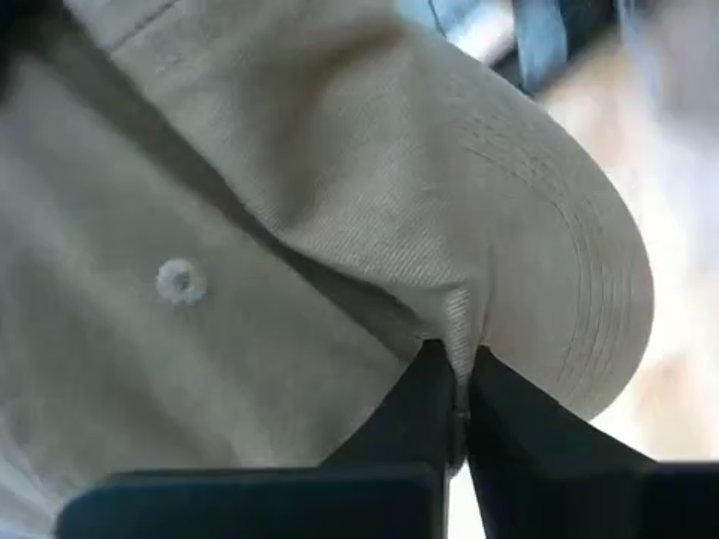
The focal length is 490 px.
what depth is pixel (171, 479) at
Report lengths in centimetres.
4 centimetres
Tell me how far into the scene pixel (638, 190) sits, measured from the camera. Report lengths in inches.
12 inches
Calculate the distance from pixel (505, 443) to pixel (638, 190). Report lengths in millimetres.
311 millimetres
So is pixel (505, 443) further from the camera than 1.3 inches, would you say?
yes
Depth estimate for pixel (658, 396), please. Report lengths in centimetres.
28 centimetres
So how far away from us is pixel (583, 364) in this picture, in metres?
0.12 metres
